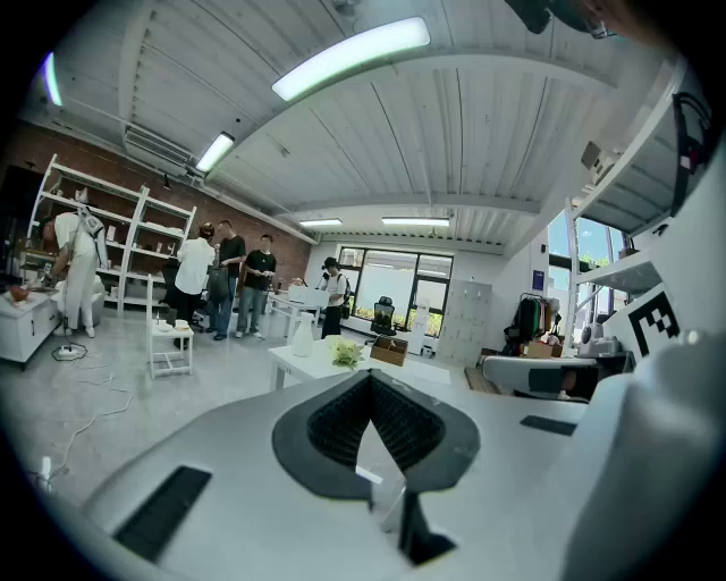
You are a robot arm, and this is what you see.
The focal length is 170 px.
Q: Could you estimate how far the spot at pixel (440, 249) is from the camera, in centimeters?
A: approximately 404.7 centimeters
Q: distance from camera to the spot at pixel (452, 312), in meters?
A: approximately 3.378 meters
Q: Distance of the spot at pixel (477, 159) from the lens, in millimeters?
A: approximately 1469 millimeters
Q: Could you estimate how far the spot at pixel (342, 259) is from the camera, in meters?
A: approximately 5.326 meters
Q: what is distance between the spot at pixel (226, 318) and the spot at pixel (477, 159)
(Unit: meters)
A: approximately 3.842 meters
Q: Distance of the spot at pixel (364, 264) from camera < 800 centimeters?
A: yes
